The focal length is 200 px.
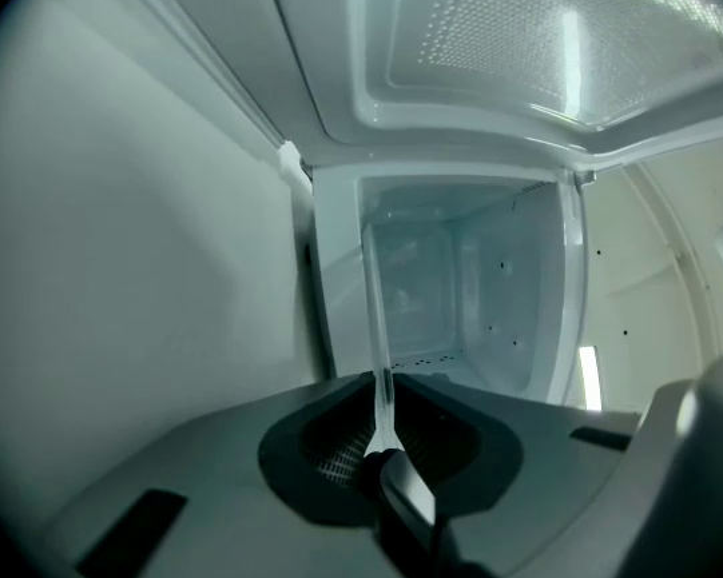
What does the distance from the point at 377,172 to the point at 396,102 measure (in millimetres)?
52

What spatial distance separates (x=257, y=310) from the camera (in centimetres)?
9.5

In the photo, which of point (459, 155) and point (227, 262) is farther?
point (459, 155)

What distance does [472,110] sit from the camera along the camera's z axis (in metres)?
0.06

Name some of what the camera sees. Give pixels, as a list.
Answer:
- plate (376, 318)

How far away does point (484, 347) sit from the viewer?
31.1 cm

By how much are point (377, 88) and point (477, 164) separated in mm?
91

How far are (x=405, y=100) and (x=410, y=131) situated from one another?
0.050 feet

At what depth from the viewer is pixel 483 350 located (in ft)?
1.02

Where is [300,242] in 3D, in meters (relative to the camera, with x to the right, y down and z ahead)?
(-0.048, -0.036, 0.151)

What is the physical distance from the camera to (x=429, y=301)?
0.38 meters

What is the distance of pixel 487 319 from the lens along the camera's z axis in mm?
305

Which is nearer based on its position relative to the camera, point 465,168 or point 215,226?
point 215,226

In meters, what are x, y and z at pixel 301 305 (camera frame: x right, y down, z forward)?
(-0.044, 0.012, 0.147)

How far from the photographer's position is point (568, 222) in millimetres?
114

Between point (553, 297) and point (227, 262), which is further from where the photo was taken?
point (553, 297)

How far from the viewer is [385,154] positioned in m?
0.10

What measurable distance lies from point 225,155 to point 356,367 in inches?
5.51
